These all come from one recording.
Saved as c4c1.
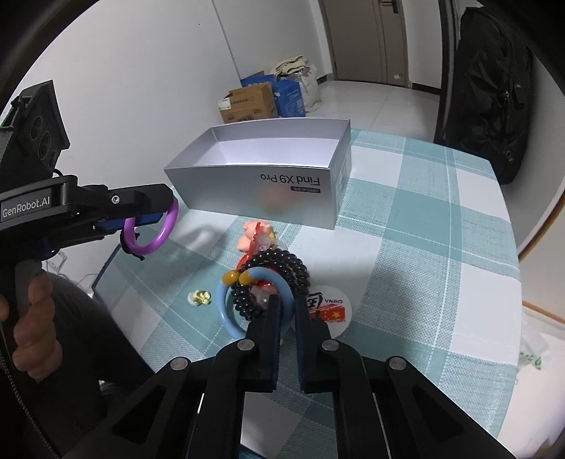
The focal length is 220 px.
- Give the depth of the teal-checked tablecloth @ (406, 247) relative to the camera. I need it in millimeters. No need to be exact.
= 158
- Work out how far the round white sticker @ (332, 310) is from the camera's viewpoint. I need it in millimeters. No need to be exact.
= 136
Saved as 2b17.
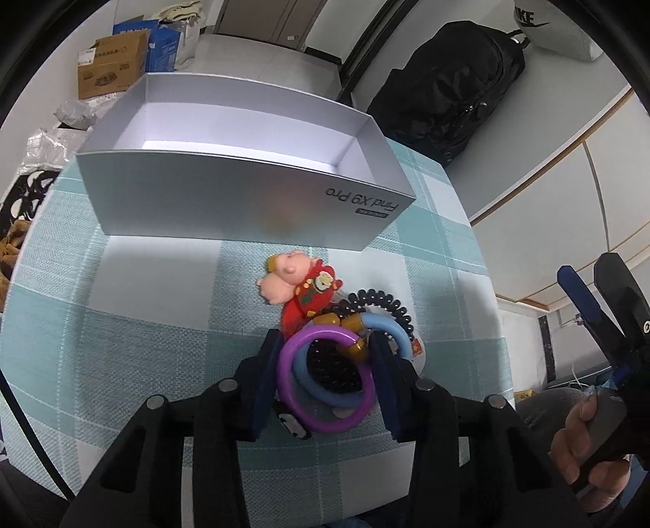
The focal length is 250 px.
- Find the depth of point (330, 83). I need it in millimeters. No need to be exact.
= 1360
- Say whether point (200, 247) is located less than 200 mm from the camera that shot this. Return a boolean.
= True
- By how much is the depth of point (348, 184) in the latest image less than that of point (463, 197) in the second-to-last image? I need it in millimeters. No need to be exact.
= 56
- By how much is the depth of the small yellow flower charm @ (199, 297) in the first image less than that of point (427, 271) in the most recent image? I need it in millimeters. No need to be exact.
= 44
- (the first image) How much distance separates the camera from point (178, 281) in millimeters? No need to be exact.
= 184
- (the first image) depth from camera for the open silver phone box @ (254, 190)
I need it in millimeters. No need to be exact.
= 179
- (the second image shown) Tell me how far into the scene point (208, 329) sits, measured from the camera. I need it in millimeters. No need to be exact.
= 116
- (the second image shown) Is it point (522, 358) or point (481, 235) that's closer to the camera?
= point (481, 235)
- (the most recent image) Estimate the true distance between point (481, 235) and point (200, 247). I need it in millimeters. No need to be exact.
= 553
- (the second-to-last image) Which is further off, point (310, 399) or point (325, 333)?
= point (310, 399)
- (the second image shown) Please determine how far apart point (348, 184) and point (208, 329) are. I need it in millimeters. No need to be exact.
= 101
